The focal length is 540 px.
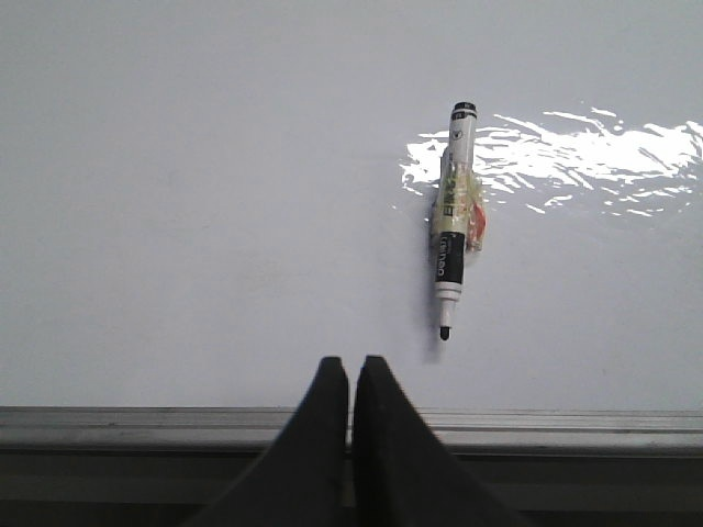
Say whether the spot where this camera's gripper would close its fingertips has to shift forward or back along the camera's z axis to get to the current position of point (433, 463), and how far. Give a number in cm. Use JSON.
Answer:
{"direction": "back", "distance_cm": 4.1}

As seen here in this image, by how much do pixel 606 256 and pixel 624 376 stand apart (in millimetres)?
66

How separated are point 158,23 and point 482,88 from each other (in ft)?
0.73

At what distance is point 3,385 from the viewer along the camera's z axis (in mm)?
292

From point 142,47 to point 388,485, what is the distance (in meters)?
0.37

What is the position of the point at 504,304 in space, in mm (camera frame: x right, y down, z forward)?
(84, 35, 300)

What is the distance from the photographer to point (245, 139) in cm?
34.1

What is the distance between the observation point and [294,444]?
79mm

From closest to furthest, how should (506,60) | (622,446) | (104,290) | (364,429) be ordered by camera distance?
1. (364,429)
2. (622,446)
3. (104,290)
4. (506,60)

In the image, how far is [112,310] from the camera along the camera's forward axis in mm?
306

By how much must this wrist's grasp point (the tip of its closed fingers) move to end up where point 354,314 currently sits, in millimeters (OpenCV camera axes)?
(2, 8, 185)

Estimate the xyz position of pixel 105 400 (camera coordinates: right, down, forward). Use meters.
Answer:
(-0.130, 0.084, 0.289)

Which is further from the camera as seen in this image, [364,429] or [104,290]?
[104,290]

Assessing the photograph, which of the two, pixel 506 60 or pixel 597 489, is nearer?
pixel 597 489

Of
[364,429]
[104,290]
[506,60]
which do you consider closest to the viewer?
[364,429]

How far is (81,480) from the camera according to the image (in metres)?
0.27

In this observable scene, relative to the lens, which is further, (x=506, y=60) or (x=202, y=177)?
(x=506, y=60)

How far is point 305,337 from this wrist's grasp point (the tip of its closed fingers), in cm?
18.4

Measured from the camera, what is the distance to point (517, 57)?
0.36 m

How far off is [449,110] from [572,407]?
0.19m

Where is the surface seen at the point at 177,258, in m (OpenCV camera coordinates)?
(-0.101, 0.010, 0.315)

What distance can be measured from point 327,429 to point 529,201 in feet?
0.87

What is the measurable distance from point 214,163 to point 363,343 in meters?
0.14

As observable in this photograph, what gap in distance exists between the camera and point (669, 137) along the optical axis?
0.33 metres

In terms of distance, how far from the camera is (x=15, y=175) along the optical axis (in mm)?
336

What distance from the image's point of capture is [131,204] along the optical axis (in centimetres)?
32.8

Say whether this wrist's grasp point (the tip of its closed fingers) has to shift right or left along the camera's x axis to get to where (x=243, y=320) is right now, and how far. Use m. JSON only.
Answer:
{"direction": "left", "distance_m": 0.060}
